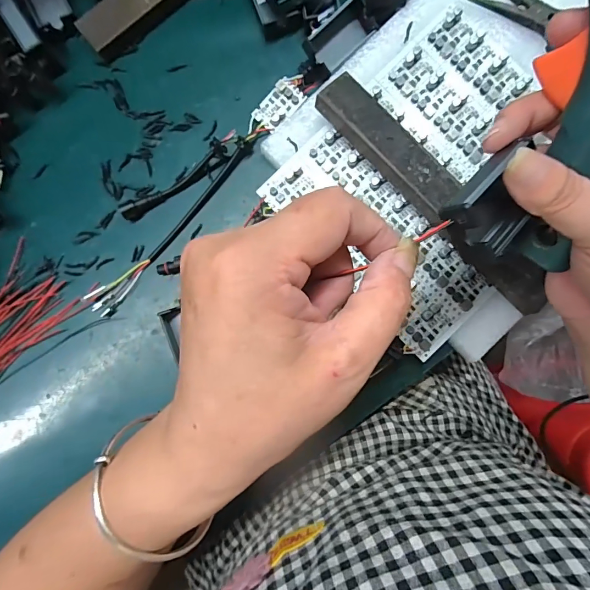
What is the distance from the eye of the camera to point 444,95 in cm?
28.6

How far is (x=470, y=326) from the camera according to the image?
27.7 centimetres

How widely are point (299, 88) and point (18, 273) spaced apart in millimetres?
261

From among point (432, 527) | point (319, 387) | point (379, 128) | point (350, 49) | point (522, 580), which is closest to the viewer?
point (319, 387)

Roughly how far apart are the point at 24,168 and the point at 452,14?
0.345 meters

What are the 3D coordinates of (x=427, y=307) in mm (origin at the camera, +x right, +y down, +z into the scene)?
(96, 9, 278)

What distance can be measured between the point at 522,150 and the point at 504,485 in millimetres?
172

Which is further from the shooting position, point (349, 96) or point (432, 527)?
point (349, 96)

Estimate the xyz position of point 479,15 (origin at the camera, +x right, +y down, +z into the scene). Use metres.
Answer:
(0.135, -0.203, 0.284)

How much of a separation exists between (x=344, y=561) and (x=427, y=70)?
319 millimetres

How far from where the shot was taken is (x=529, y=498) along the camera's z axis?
19.3 cm

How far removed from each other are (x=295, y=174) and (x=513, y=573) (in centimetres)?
25.8

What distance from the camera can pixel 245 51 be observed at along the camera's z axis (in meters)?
0.313

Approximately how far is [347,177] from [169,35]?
184 millimetres

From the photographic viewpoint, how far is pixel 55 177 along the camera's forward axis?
12.24 inches

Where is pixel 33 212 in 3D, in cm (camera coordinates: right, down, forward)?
(-20.5, -6.4, 31.2)

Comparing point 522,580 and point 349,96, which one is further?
point 349,96

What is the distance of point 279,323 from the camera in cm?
12.0

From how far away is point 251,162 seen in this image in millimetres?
312

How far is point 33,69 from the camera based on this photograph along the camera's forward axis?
0.309 m

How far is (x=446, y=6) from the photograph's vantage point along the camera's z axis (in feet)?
0.945

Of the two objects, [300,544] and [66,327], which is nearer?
[300,544]

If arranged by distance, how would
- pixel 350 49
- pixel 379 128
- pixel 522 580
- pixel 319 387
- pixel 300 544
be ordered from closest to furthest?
1. pixel 319 387
2. pixel 522 580
3. pixel 300 544
4. pixel 379 128
5. pixel 350 49
